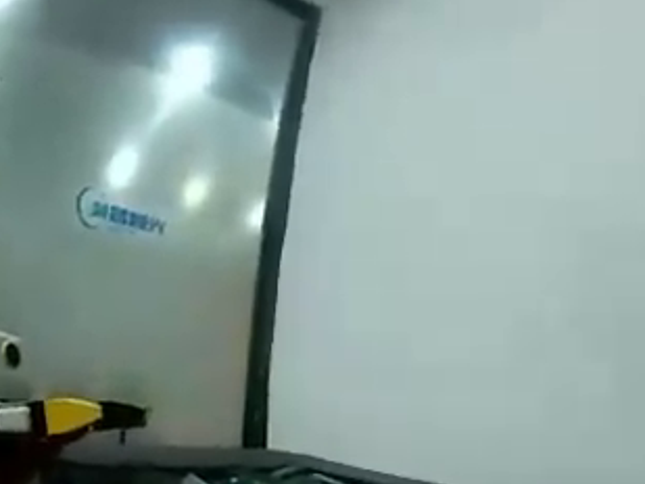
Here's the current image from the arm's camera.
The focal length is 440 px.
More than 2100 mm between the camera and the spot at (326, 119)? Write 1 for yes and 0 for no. 0
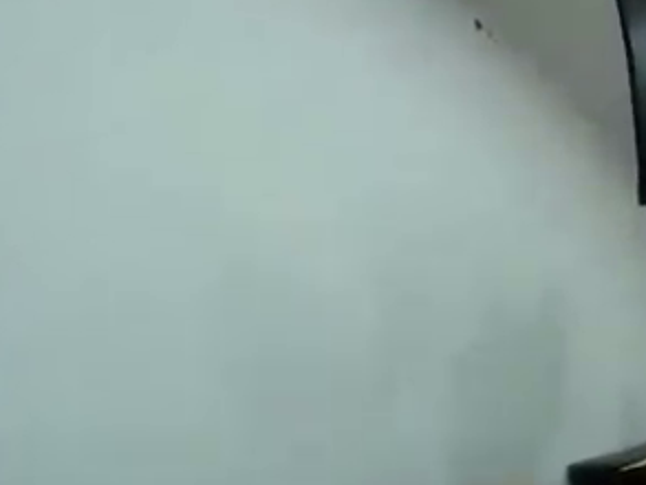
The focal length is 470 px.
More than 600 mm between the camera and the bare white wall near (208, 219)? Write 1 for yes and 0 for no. 1
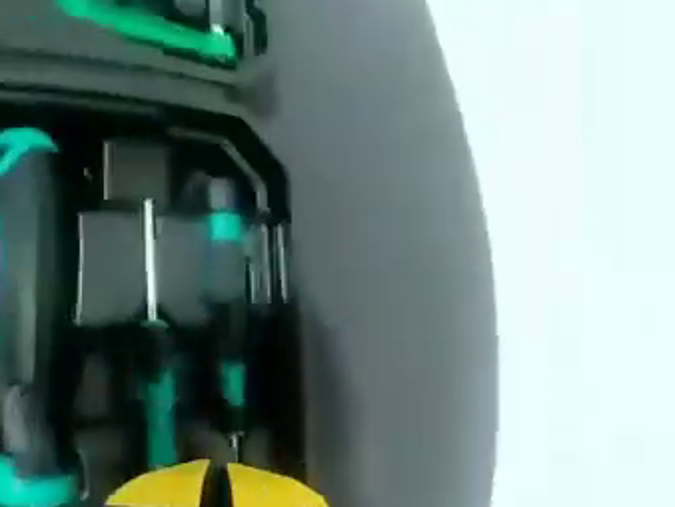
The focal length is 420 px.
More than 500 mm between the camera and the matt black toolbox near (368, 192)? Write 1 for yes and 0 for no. 0
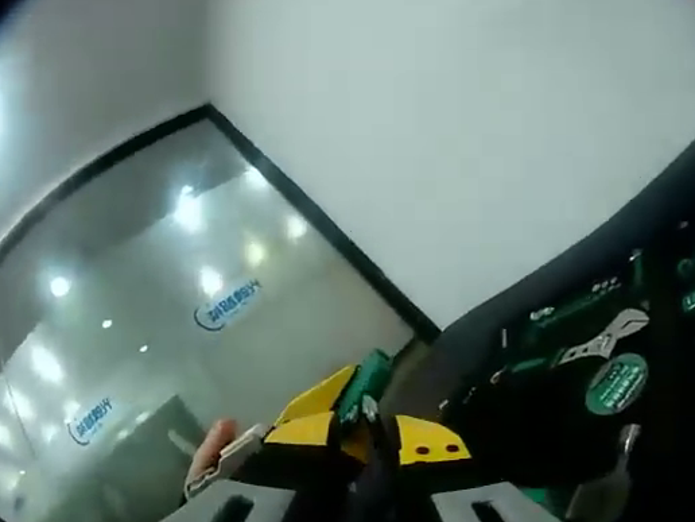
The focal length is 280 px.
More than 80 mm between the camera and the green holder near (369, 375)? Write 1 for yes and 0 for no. 1
